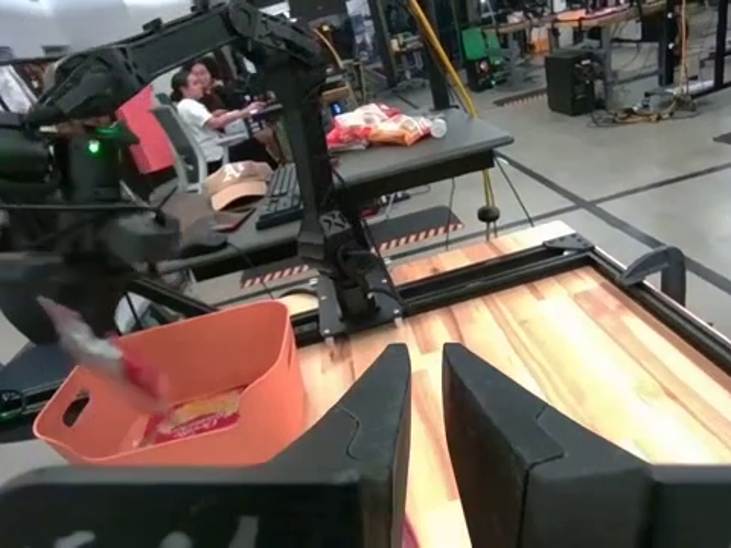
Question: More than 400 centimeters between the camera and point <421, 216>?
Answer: No

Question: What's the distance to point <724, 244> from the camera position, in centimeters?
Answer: Somewhere near 229.7 centimeters.

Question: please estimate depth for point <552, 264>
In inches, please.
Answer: 30.1 inches or so.

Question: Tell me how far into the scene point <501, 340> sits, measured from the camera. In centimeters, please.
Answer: Roughly 65.3 centimeters.

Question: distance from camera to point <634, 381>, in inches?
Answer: 20.8 inches from the camera.

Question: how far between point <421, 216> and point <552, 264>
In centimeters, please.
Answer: roughly 265.4 centimeters

